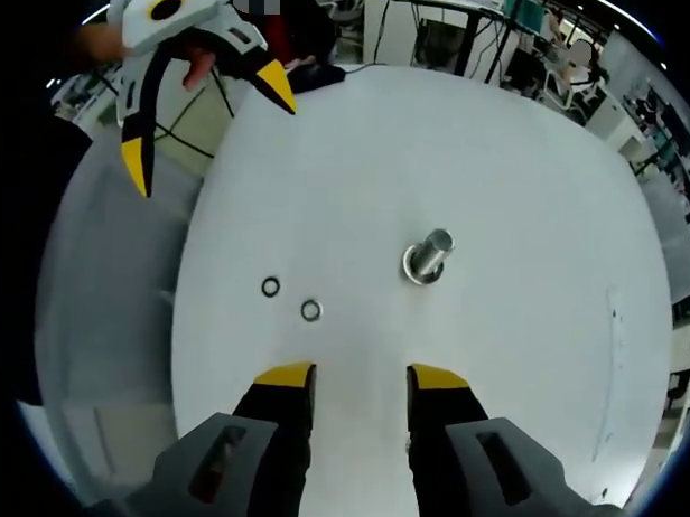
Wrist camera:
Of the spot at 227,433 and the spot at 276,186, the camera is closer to the spot at 227,433.
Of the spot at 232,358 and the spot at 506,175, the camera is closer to the spot at 232,358.
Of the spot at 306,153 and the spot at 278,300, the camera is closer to the spot at 278,300.
